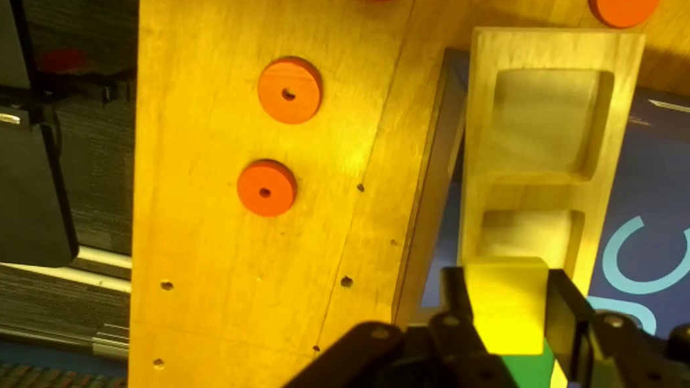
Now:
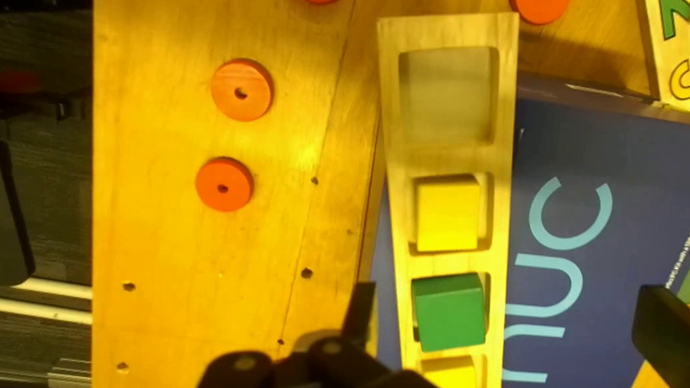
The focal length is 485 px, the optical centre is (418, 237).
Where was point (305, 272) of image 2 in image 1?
[344, 280]
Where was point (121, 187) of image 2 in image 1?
[162, 186]
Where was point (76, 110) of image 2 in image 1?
[121, 93]
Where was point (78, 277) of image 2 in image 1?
[122, 247]
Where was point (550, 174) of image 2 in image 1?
[634, 212]
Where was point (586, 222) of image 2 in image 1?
[667, 266]
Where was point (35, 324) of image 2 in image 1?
[81, 290]
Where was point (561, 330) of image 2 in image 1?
hidden
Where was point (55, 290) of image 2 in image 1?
[101, 259]
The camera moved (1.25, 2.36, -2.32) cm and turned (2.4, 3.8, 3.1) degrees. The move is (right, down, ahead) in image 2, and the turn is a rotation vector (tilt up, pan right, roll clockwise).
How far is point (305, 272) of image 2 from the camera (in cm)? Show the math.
Match in image 1: (344, 280)
Lens distortion: small
Corrected for the turn = (344, 280) rotated by (-2.4, -3.8, -3.1) degrees = (313, 306)
Shift in y = 306 − 272 = 34 px
Pixels from centre = 306 − 237 = 69 px
Depth = (focal length × move down − pixels from centre × move ahead) / shift = (485 × 2.36 − 69 × (-2.32)) / 34 = (1144.6 − (-160.08)) / 34 = 1304.68 / 34 = 38.4 cm
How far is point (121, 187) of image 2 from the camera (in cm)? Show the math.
Match in image 1: (162, 186)
Lens distortion: small
Corrected for the turn = (162, 186) rotated by (-2.4, -3.8, -3.1) degrees = (118, 220)
Shift in y = 220 − 187 = 33 px
Pixels from centre = 220 − 237 = -17 px
Depth = (focal length × move down − pixels from centre × move ahead) / shift = (485 × 2.36 − (-17) × (-2.32)) / 33 = (1144.6 − 39.44) / 33 = 1105.16 / 33 = 33.5 cm
